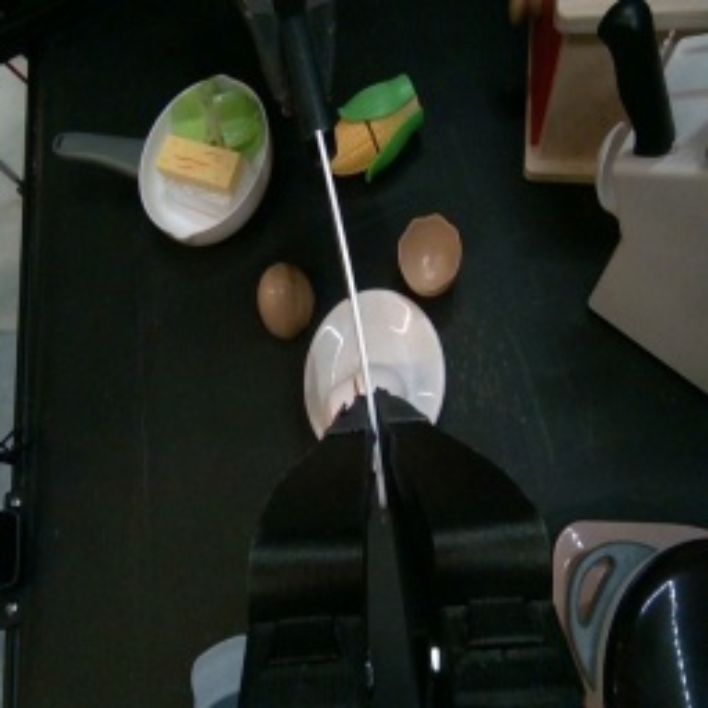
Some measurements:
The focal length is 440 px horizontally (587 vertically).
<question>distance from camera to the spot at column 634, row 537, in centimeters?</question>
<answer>23.9</answer>
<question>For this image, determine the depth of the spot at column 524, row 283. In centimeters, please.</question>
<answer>30.3</answer>
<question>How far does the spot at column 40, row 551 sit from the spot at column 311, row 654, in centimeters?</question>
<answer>35.6</answer>
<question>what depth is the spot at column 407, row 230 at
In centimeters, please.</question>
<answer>29.9</answer>
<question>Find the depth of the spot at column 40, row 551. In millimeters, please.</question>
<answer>327</answer>
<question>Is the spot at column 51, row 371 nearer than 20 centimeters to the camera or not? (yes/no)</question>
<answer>no</answer>
